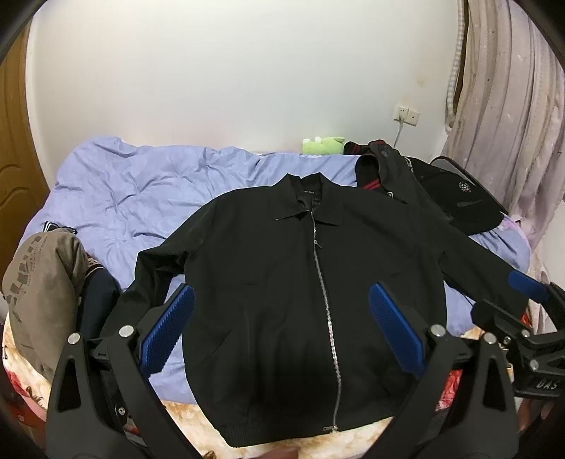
(1) Which of the two, point x=399, y=150 or point x=165, y=78, is further from the camera?
Solution: That would be point x=399, y=150.
(2) Locate a black jacket and estimate the distance from the camera (m).
Solution: x=282, y=282, 0.387 m
(3) Give the pixel coordinates of the blue quilt.
Solution: x=141, y=190
